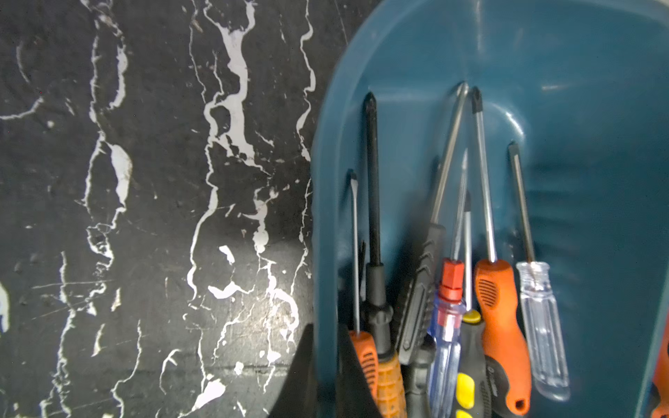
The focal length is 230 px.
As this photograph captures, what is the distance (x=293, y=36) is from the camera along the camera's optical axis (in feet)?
0.40

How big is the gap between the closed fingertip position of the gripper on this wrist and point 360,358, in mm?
16

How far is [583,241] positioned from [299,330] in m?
0.16

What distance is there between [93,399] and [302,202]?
0.15 metres

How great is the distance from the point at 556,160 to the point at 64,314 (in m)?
0.27

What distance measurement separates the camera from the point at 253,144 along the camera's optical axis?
0.12m

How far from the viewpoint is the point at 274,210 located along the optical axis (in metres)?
0.13

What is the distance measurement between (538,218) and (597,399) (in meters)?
0.09

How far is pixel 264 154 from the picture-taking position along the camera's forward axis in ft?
0.42

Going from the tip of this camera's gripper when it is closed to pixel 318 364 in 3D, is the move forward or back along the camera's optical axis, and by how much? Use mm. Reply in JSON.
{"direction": "back", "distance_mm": 24}

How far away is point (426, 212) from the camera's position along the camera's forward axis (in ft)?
0.44

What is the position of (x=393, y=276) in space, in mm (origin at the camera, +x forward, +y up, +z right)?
(133, -38, 37)

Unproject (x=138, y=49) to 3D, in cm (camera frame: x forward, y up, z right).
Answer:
(11.0, 6.9, -9.0)

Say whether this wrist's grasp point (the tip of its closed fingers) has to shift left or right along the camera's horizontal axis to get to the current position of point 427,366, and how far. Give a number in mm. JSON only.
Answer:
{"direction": "right", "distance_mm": 50}

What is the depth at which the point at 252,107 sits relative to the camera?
0.12m

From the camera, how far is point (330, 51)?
12.6 cm

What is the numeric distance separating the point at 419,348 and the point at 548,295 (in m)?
0.08

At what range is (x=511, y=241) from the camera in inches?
5.60

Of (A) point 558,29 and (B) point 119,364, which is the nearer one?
(A) point 558,29

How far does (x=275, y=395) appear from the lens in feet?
0.49

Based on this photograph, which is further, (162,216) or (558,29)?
(162,216)

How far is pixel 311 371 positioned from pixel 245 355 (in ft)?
0.32

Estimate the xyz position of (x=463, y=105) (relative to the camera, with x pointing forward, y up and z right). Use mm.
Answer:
(129, 51, 74)

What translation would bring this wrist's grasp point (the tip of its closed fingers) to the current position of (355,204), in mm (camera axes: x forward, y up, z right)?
(16, 50, 13)
